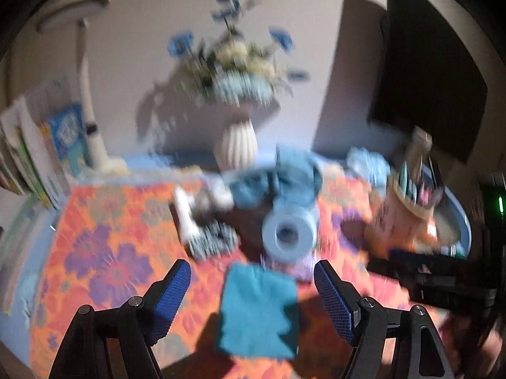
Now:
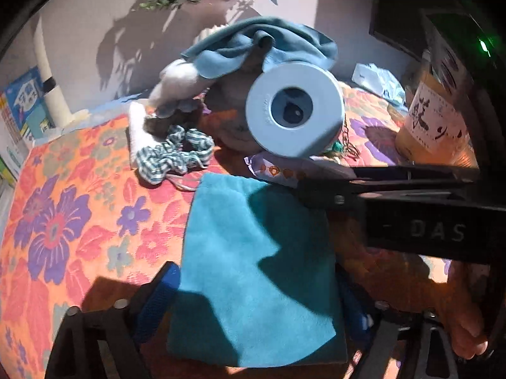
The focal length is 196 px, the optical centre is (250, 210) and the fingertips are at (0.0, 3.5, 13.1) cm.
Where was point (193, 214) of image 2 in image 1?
[225, 284]
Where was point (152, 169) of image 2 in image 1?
[200, 252]
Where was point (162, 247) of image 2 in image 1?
[208, 300]
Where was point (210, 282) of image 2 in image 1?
[234, 319]
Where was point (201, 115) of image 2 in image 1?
[229, 212]
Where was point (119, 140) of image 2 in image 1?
[165, 214]
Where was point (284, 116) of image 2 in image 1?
[281, 236]
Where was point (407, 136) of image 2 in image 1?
[370, 231]
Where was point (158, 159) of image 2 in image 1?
[204, 246]
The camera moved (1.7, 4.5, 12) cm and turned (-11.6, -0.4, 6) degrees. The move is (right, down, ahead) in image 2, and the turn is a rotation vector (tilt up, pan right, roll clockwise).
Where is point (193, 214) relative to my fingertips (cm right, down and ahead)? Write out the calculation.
In image 1: (225, 284)
Lens distortion: small
Without the rotation = (225, 284) rotated by (11.6, 0.4, -6) degrees = (233, 243)
Parallax in x = 233 − 193 = 40 px
Pixels from centre = 233 − 250 = -17 px
Depth = (focal length × move right − pixels from centre × move ahead) / parallax = (196 × 1.7 − (-17) × 12) / 40 = (333.2 − (-204)) / 40 = 537.2 / 40 = 13.4 cm
Right of the camera ≈ -4.1 cm
Down from the camera ≈ 0.3 cm
Offset = (right, down, depth) − fingertips = (-4.1, 0.3, 13.4) − (0.0, 3.5, 13.1) = (-4.1, -3.2, 0.3) cm
Between the fingers? no
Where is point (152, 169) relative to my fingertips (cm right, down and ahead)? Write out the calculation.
In image 1: (200, 252)
Lens distortion: too large to triangulate
Depth by eye ≈ 13.8 cm
Right of the camera ≈ -7.7 cm
Down from the camera ≈ -3.3 cm
Offset = (right, down, depth) − fingertips = (-7.7, -3.3, 13.8) − (0.0, 3.5, 13.1) = (-7.7, -6.8, 0.7) cm
Between the fingers? no
